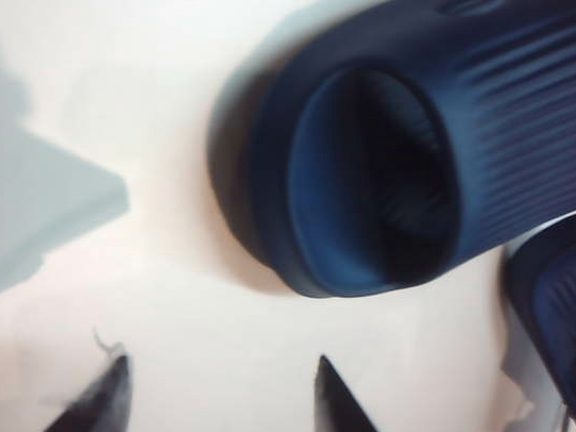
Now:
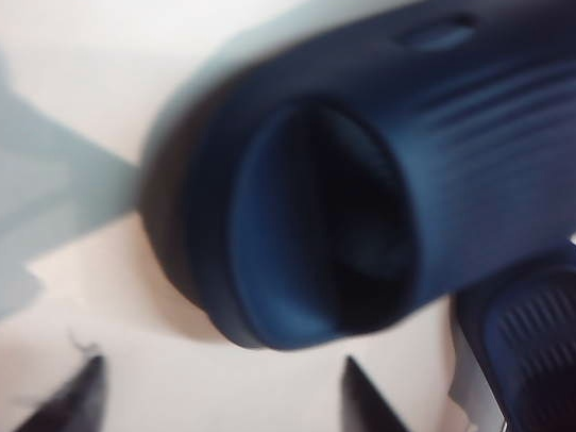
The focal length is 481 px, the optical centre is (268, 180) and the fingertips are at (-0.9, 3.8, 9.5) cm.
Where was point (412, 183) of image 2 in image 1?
[453, 135]
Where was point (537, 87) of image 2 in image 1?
[574, 44]
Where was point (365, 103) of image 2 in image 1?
[409, 65]
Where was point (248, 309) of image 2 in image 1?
[305, 256]
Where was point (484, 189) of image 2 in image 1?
[524, 141]
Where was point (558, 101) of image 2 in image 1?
out of view
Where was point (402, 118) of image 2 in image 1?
[444, 76]
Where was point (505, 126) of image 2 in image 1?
[542, 79]
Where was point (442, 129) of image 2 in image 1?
[482, 84]
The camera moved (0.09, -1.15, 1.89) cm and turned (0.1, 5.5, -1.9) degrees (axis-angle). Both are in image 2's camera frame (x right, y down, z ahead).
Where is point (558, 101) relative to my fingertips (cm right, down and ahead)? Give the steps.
Same point in image 1: out of view, so can't triangulate
Estimated depth ≈ 15.2 cm
Right of the camera = (x - centre x) × depth / focal length = (558 - 268) × 15.2 / 481 = 9.2 cm
Down from the camera = (y - centre y) × depth / focal length = (101 - 180) × 15.2 / 481 = -2.5 cm
From the fingertips = (right, down, depth) - fingertips = (9.2, -2.5, 15.2) - (-0.9, 3.8, 9.5) = (10.1, -6.3, 5.7) cm
Between the fingers? no
